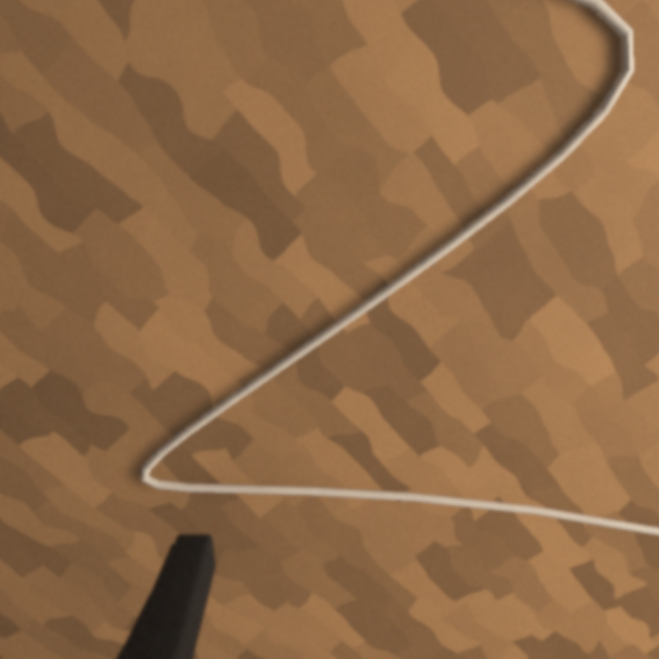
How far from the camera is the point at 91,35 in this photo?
0.17 meters

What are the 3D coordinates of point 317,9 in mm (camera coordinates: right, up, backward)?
(-3, 83, -169)

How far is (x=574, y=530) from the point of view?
233 millimetres

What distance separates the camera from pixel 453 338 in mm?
203

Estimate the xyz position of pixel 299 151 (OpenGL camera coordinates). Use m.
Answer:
(-0.008, 0.050, -0.182)

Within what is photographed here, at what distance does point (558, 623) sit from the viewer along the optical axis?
250mm

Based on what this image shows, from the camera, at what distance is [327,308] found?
199 mm

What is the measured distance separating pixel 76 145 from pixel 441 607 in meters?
0.21

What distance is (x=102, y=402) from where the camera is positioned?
210 mm

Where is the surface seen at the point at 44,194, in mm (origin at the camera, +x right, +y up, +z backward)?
(-82, 38, -185)

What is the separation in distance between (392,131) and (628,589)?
20.0cm

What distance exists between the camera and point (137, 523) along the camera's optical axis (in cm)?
22.8

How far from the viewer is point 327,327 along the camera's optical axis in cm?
19.9

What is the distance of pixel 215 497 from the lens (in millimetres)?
224
